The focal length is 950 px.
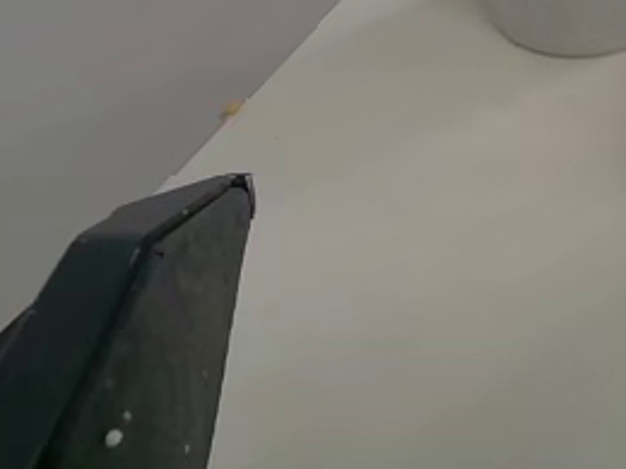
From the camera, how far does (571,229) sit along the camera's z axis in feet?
0.89

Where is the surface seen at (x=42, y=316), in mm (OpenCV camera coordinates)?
(-19, 6, 72)

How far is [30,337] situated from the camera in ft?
0.23

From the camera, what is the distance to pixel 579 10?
30.6cm

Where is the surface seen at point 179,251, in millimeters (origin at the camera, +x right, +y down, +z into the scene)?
(-11, 1, 83)

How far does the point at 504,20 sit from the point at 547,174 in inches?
2.84

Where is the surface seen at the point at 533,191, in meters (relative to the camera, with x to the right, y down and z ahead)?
(0.067, -0.013, 0.285)

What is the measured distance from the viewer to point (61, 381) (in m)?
0.07

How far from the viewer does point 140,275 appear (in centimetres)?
7.5

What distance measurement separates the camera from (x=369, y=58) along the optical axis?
34.9 centimetres

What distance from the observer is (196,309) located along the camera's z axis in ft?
0.29

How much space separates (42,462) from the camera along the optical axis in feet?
0.21

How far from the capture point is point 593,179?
0.28 m
